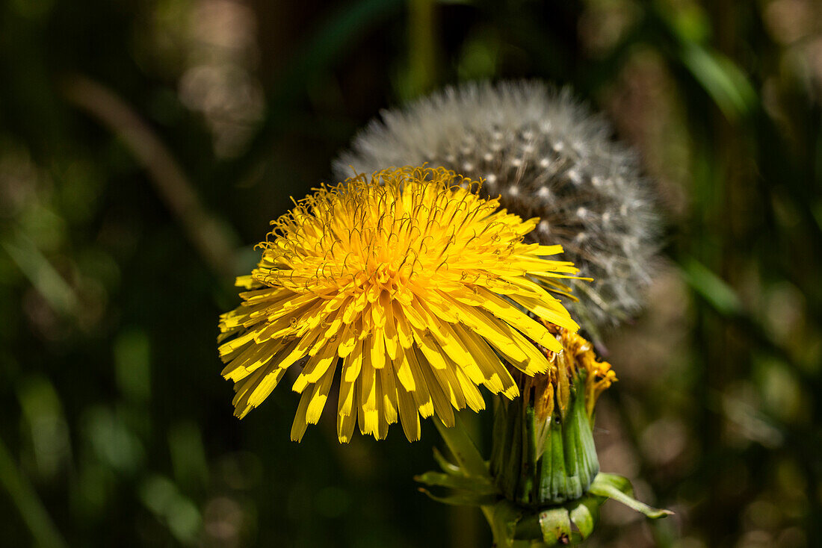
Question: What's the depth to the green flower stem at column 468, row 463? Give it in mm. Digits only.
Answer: 96

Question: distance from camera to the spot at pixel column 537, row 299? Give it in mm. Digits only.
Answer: 93

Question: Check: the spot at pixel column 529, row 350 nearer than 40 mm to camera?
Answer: No.

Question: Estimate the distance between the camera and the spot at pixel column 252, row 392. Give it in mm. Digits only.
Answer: 90

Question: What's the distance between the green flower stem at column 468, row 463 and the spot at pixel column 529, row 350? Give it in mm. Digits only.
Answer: 16

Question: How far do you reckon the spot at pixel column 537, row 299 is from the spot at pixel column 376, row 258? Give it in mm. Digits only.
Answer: 18

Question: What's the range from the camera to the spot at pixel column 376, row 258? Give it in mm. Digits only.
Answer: 93

